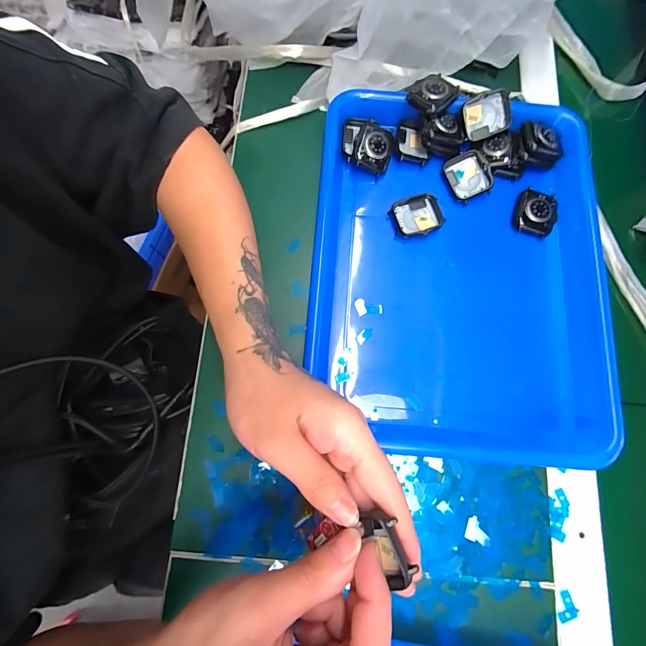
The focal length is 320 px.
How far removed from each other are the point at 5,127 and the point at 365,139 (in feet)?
0.87

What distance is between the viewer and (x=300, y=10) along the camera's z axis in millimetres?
297

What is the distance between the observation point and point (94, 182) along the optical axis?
0.25 meters

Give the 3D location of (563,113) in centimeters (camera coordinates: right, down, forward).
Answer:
(22.7, -19.8, 30.5)

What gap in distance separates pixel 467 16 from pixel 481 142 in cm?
11.2

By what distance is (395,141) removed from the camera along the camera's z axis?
0.32 m

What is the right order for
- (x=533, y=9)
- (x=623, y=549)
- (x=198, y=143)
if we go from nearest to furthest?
1. (x=198, y=143)
2. (x=533, y=9)
3. (x=623, y=549)

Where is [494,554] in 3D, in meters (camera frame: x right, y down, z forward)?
(0.134, 0.182, 0.254)

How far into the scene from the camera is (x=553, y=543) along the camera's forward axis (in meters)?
0.26

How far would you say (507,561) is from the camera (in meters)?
0.25

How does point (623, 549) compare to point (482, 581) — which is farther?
point (623, 549)

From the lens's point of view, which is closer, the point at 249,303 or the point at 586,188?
the point at 249,303

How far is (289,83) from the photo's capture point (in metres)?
0.37

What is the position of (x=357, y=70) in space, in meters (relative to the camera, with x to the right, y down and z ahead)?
(0.036, -0.261, 0.334)

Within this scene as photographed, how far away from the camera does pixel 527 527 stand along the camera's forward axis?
259 mm

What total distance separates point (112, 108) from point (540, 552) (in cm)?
45.8

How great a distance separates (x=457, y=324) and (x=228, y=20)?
37.1 cm

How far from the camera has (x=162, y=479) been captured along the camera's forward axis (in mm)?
333

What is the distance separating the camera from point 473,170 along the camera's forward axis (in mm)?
312

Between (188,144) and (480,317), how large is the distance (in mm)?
289

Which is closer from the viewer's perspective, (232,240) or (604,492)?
(232,240)

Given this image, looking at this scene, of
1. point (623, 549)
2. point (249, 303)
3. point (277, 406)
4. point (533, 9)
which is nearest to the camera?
point (277, 406)

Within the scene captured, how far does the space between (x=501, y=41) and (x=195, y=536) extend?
52.2 cm
